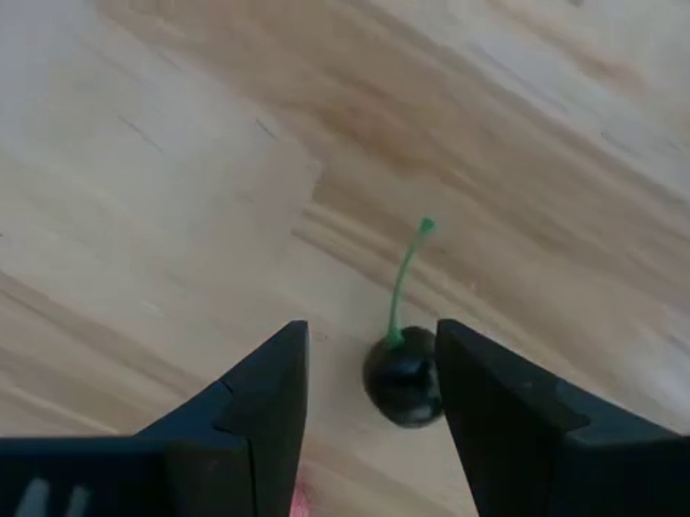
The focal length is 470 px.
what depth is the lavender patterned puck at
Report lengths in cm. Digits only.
no lavender patterned puck in this image
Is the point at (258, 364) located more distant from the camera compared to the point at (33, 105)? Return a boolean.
false
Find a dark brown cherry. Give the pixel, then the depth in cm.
(404, 381), 12.6cm
